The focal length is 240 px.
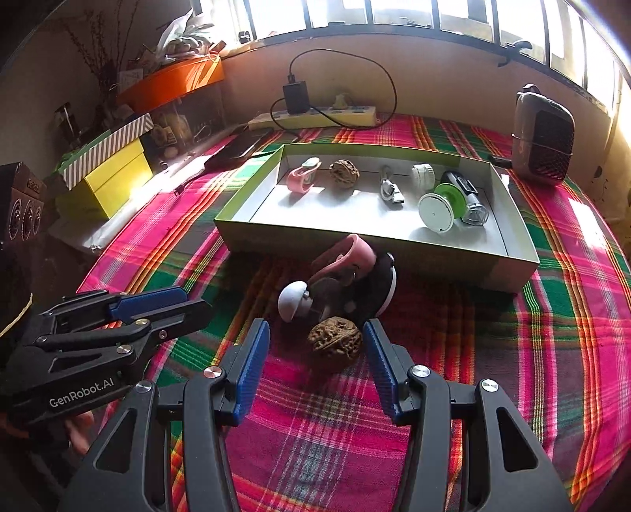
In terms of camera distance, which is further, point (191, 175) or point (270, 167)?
point (191, 175)

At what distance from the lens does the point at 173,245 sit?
0.227 meters

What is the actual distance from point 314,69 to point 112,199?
0.502m

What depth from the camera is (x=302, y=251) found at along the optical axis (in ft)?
0.559

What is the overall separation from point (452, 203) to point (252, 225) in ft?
0.540

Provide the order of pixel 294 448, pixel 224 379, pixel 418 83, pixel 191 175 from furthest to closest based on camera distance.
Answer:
pixel 418 83
pixel 191 175
pixel 294 448
pixel 224 379

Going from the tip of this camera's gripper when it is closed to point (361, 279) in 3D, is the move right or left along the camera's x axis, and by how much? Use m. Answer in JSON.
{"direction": "right", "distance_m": 0.026}

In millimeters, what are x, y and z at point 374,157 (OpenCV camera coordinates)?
(67, -117, 243)

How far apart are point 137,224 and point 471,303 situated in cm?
39.2

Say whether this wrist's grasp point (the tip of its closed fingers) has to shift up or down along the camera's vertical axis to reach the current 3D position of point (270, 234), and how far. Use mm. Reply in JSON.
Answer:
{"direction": "up", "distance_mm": 57}

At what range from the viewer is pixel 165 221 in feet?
0.859

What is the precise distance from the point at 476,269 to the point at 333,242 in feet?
0.320

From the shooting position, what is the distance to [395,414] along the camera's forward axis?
64mm

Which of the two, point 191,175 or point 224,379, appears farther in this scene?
point 191,175

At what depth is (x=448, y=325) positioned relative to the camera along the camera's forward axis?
13.3cm

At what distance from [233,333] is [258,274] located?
0.051 metres

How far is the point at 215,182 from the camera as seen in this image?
0.992 ft

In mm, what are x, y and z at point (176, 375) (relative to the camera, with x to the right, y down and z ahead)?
(-93, 76, 134)

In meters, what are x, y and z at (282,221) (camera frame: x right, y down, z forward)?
(-0.028, -0.039, 0.219)

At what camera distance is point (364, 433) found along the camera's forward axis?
10.1 centimetres

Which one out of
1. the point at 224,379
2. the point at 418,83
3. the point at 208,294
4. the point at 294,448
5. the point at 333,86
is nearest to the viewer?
the point at 224,379

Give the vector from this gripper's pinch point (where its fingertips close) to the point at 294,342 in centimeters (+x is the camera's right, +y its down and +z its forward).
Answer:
(-1.3, 1.2, 1.3)

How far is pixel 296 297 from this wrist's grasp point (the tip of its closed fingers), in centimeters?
2.2

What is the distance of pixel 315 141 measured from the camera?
0.349m

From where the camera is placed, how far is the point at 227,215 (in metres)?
0.189

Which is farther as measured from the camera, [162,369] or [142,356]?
[162,369]

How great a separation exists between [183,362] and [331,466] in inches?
4.55
